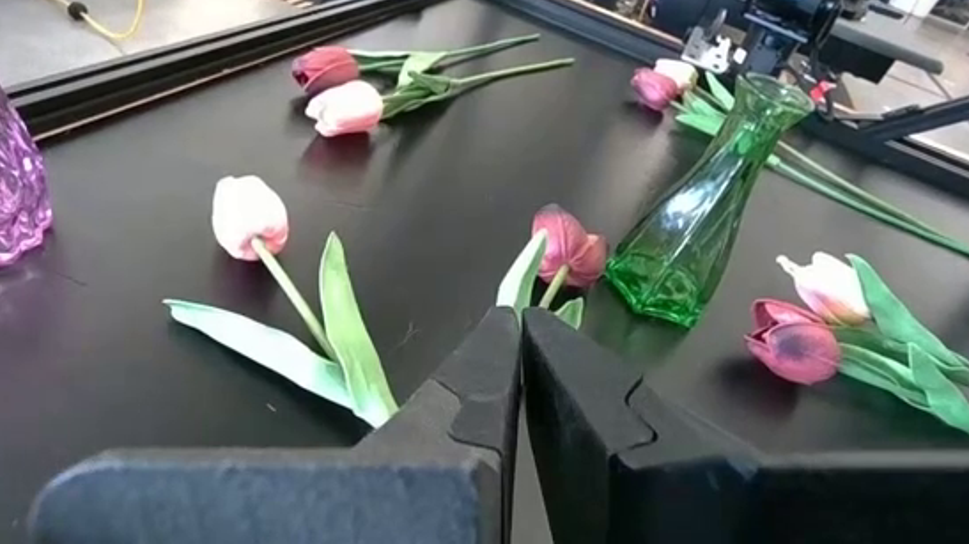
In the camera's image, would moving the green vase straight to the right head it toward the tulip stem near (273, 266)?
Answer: no
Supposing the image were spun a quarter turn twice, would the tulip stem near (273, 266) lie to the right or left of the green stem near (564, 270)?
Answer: right
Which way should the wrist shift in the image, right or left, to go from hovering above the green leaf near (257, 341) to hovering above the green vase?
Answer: right
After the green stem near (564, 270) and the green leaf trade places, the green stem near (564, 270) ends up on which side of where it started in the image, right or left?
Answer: left
